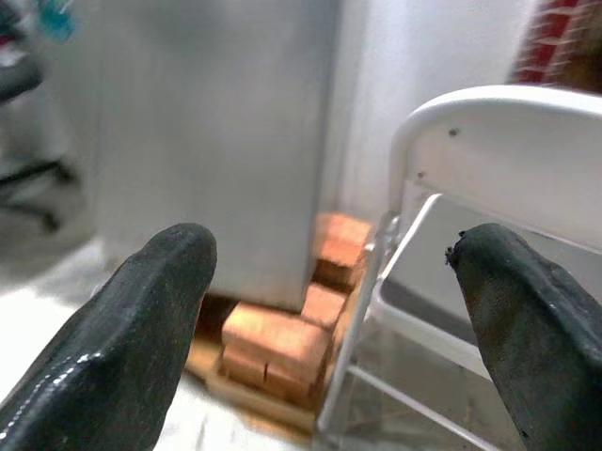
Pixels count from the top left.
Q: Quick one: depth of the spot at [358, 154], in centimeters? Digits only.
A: 98.2
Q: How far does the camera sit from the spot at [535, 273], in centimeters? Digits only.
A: 7.3
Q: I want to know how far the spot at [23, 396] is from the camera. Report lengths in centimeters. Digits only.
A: 5.4
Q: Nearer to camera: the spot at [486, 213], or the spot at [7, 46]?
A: spot at [486, 213]
